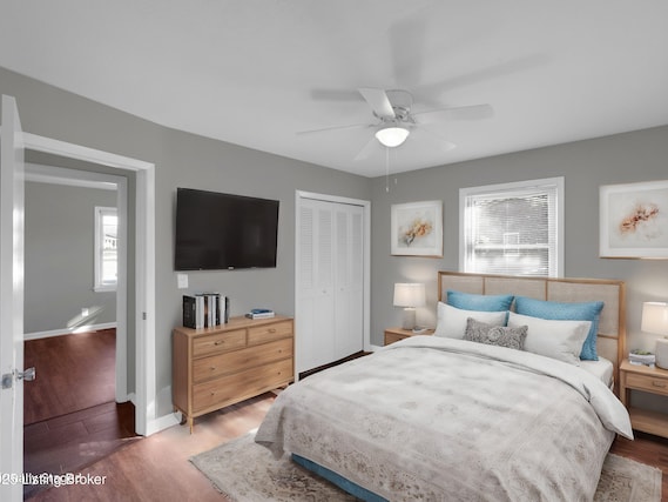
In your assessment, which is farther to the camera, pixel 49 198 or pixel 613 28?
pixel 49 198

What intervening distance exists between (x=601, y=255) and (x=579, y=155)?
3.13 feet

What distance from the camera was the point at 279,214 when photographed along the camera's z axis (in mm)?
4154

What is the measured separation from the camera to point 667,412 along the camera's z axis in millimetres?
2990

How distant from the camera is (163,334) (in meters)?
3.23

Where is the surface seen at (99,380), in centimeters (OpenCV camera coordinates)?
(-264, 146, 438)

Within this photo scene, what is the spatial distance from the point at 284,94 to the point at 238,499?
2.54 metres

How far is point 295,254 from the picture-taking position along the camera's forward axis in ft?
14.1

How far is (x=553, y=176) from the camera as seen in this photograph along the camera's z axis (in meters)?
3.62

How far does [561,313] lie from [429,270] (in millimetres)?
1640

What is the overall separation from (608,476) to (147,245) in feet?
12.1

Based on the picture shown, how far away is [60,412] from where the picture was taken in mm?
3550

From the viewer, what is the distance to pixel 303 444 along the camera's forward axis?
7.50ft

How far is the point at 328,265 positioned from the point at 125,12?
3.39 meters

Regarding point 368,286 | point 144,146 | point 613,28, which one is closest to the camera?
point 613,28

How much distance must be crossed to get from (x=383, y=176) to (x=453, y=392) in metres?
3.38

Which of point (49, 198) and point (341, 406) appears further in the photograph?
point (49, 198)

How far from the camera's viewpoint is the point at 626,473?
7.98ft

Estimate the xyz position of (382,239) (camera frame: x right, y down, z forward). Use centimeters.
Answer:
(66, -16, 512)

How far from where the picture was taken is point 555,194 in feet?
12.0

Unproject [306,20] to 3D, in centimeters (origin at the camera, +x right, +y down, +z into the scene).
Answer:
(-12, -105, 174)

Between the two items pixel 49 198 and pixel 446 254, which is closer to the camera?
pixel 446 254

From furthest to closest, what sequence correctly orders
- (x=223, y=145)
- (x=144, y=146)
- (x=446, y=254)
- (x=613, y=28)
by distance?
1. (x=446, y=254)
2. (x=223, y=145)
3. (x=144, y=146)
4. (x=613, y=28)
